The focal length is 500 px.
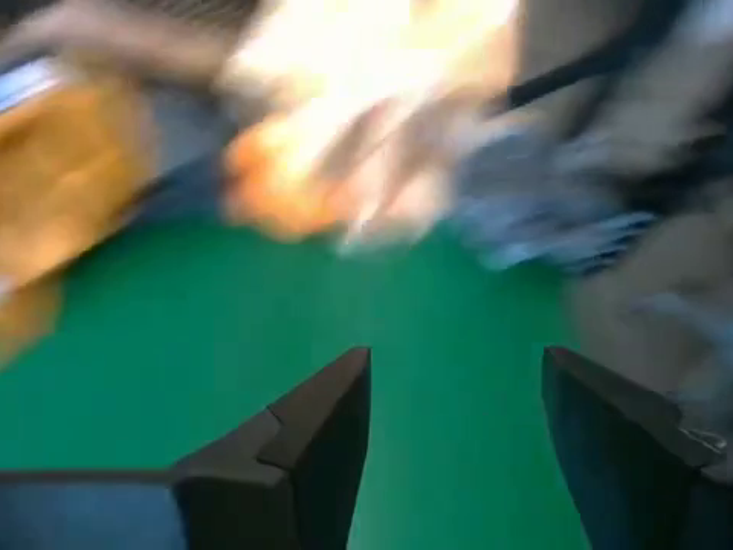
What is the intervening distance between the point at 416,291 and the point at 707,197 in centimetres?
57.7

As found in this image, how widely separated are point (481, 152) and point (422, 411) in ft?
1.227

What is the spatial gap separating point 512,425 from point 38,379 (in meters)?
0.453

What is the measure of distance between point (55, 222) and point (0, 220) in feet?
0.136

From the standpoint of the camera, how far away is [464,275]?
0.627 metres

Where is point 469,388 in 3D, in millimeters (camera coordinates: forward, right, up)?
(535, 115, -125)

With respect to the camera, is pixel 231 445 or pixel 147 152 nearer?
pixel 231 445

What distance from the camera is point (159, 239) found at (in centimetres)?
56.6

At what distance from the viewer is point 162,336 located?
1.645 ft

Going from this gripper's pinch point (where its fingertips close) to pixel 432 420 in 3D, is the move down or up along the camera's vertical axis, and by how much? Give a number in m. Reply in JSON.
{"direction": "down", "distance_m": 0.131}

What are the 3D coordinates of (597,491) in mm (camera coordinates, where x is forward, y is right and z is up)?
(77, 38, -35)

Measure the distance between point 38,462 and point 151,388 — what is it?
96 mm

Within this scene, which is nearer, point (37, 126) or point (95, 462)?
point (95, 462)

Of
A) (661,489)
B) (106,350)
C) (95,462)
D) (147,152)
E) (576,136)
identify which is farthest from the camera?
(576,136)

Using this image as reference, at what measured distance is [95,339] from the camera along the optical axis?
48.7cm

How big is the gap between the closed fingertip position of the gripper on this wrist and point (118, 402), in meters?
0.435

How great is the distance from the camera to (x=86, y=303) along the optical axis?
0.506 m

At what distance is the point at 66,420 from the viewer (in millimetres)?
442

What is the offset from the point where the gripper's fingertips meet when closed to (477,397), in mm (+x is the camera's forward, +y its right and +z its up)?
(422, 101, -114)

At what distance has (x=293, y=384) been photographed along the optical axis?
1.642 ft

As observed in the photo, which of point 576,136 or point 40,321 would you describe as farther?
point 576,136

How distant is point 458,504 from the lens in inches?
18.18

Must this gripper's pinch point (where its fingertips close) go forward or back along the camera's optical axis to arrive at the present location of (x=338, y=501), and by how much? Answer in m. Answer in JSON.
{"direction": "back", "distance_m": 0.027}

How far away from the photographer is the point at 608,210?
633 millimetres

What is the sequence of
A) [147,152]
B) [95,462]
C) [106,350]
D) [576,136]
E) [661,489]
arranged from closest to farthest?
[661,489] → [95,462] → [106,350] → [147,152] → [576,136]

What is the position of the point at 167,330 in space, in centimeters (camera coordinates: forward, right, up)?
(50.7, -19.4, -5.5)

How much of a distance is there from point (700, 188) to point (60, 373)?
3.045 feet
